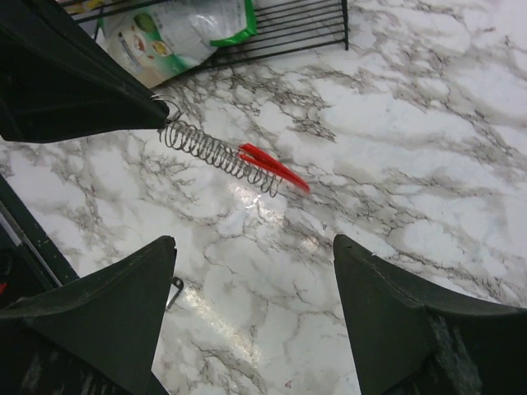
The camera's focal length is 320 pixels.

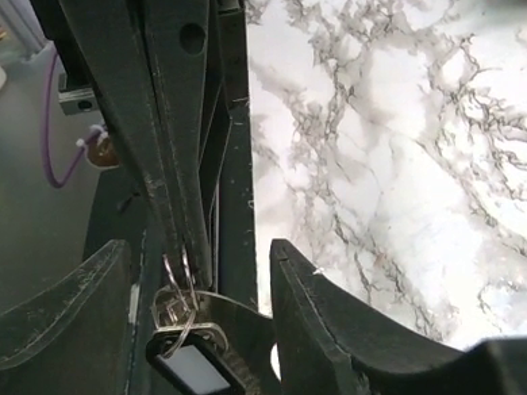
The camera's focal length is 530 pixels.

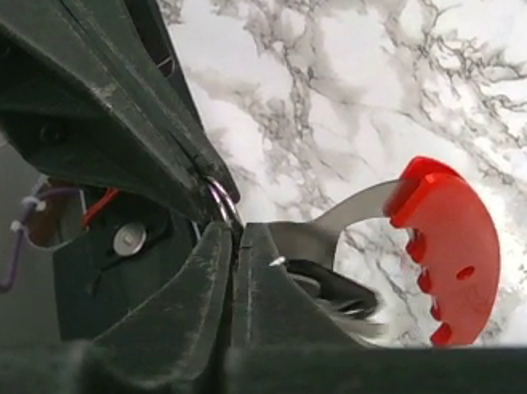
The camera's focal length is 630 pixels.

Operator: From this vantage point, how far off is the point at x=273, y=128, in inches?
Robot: 19.6 inches
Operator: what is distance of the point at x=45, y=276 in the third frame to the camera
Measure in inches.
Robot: 20.9 inches
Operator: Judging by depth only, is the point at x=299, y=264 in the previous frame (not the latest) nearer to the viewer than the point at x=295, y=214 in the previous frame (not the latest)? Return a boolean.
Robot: True
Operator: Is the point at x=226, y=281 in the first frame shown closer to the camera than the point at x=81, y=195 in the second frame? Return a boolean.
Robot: True
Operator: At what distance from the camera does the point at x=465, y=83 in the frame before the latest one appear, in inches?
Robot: 18.6 inches
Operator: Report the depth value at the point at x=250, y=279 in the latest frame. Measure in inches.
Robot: 4.2 inches
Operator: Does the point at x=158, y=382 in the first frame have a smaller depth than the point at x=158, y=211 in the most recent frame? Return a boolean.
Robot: True
